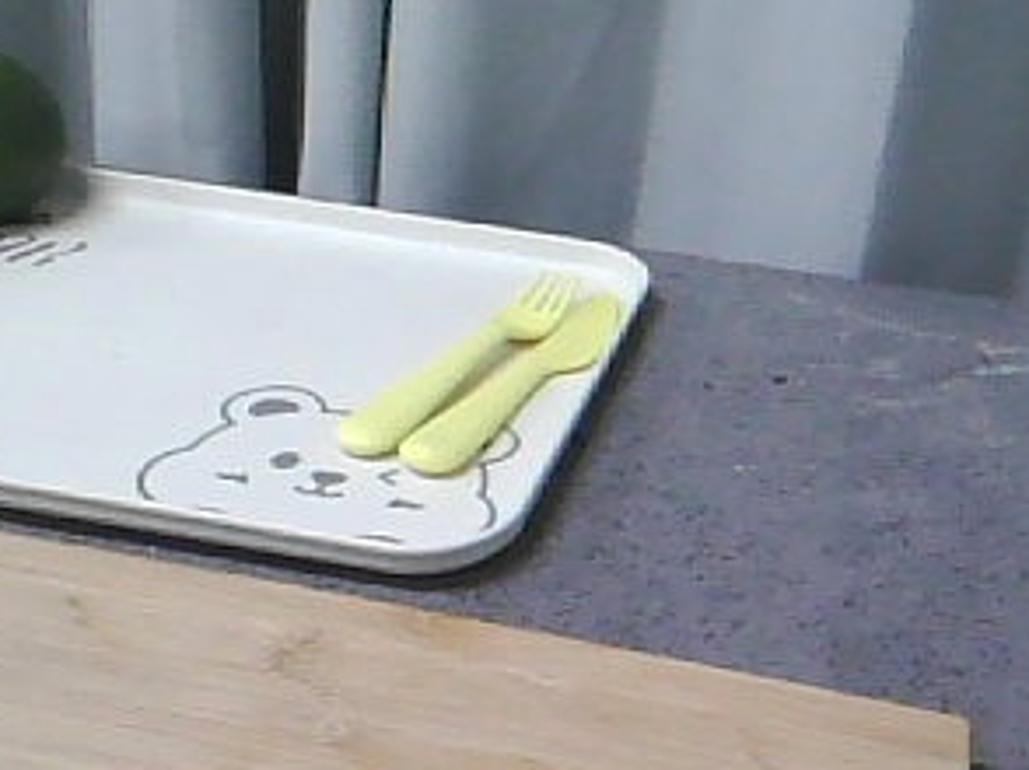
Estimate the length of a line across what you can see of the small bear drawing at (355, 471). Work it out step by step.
Actual size ≈ 10.3 cm
Edge pixels: (196, 438), (490, 500)
Apparent size = √((490 - 196)² + (500 - 438)²) = 300 px
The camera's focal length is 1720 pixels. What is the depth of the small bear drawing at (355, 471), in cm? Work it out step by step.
Distance = focal length · actual size / apparent size = 1720 · 10.3 / 300 = 59.1 cm
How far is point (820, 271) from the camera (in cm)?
76.9
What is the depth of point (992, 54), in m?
0.729
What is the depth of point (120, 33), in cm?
79.8
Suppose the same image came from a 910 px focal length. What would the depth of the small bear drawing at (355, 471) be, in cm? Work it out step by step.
Distance = focal length · actual size / apparent size = 910 · 10.3 / 300 = 31.2 cm
